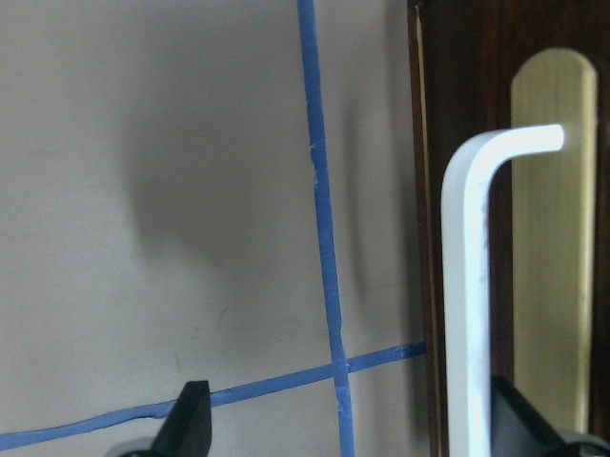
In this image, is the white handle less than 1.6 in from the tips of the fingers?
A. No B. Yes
A.
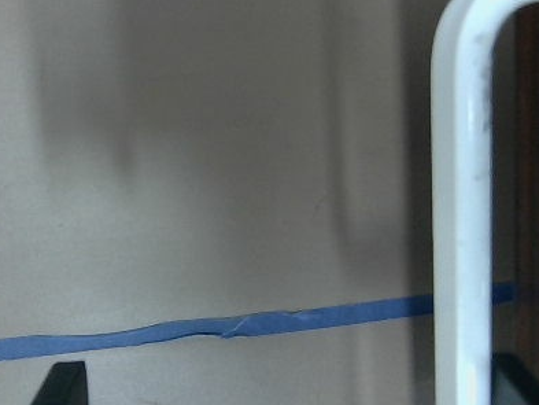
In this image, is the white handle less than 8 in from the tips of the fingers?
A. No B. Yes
B.
